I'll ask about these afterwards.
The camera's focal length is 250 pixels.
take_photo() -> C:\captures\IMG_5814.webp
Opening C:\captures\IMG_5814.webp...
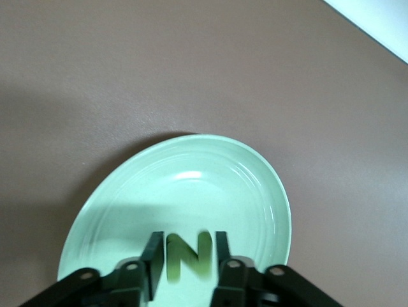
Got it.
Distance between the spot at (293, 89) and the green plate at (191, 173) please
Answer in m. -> 0.144 m
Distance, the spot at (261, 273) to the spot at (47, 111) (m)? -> 0.159 m
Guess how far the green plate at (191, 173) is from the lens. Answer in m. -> 0.202 m
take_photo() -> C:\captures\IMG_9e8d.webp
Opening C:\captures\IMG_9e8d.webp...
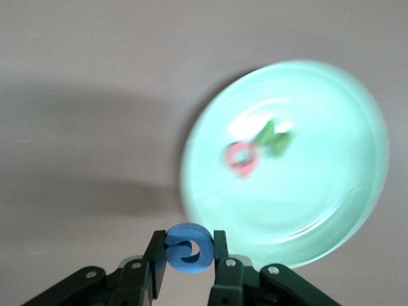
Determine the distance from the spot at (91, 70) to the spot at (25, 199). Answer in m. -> 0.128 m
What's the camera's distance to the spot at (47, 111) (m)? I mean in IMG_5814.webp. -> 0.159 m
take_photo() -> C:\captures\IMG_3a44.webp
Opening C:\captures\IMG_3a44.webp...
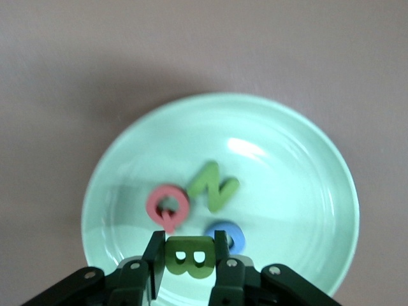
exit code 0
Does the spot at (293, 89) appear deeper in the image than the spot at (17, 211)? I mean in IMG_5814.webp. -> yes
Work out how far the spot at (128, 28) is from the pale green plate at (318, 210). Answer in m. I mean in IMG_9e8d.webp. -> 0.255 m
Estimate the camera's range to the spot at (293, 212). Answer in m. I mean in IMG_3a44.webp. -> 0.194 m
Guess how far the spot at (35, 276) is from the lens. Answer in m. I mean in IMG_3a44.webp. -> 0.200 m
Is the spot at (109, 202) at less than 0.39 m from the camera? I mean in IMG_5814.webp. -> yes
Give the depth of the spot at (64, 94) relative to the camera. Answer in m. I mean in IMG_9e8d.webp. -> 0.209 m
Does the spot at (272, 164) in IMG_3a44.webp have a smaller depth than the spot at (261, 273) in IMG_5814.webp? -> no
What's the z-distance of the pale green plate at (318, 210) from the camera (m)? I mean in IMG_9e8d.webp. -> 0.261 m
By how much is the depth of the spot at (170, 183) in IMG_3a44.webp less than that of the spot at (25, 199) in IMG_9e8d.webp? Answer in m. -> 0.031 m
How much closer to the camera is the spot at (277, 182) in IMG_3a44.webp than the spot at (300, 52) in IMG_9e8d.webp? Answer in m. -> 0.049 m
